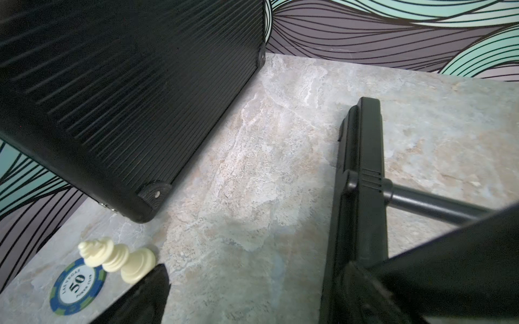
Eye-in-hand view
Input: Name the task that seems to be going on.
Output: Picking up small game pieces
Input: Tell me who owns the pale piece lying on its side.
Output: I can't tell who owns it from a photo.
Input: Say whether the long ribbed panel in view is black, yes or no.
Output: Yes, it is black.
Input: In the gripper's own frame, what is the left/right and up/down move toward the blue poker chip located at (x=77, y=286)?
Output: 15.4 cm left, 6.9 cm down
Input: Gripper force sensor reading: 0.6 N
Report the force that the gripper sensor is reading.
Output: The gripper force sensor reads 0.6 N.
